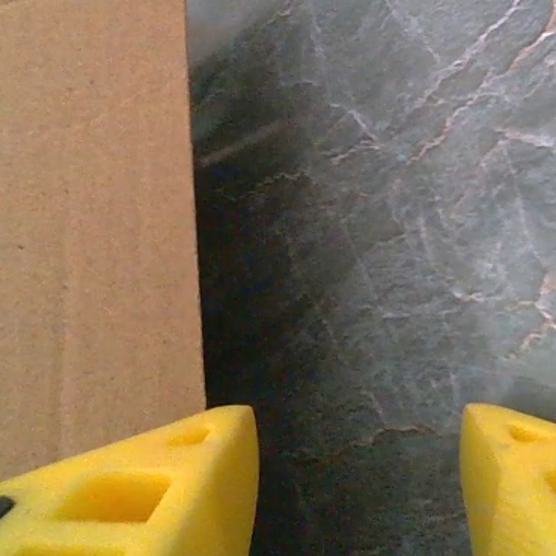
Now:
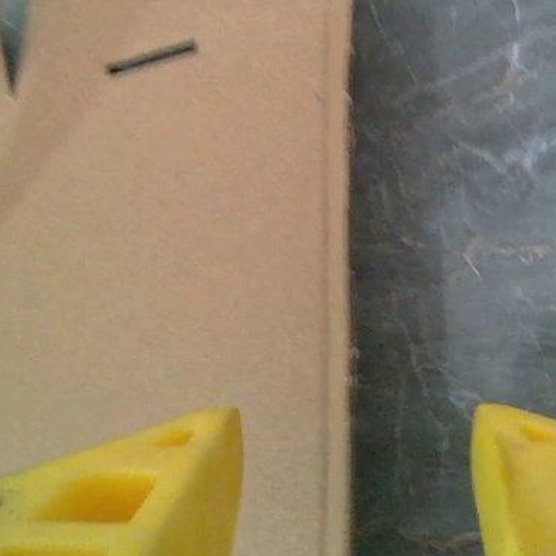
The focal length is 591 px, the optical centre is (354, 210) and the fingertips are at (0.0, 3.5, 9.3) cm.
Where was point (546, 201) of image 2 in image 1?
out of view
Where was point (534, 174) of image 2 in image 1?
out of view
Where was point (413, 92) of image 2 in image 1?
[439, 79]
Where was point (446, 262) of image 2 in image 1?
[514, 320]
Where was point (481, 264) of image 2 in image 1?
out of view
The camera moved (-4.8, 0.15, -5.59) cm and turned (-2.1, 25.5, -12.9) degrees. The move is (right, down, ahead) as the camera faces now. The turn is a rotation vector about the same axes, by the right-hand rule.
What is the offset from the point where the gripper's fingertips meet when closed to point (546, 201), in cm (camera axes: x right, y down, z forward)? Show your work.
Match in image 1: out of view, so can't triangulate
Estimated depth ~ 15.5 cm
Right of the camera = (x - centre x) * depth / focal length = (546 - 354) * 15.5 / 591 = 5.0 cm
Down from the camera = (y - centre y) * depth / focal length = (201 - 210) * 15.5 / 591 = -0.2 cm
Offset = (right, down, depth) - fingertips = (5.0, -0.2, 15.5) - (0.0, 3.5, 9.3) = (5.0, -3.7, 6.2) cm
Between the fingers? no
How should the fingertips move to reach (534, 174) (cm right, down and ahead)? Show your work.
Match in image 1: out of view, so can't triangulate
Estimated depth ~ 15.8 cm
Right of the camera = (x - centre x) * depth / focal length = (534 - 354) * 15.8 / 591 = 4.8 cm
Down from the camera = (y - centre y) * depth / focal length = (174 - 210) * 15.8 / 591 = -1.0 cm
Offset = (right, down, depth) - fingertips = (4.8, -1.0, 15.8) - (0.0, 3.5, 9.3) = (4.8, -4.5, 6.5) cm
Between the fingers? no
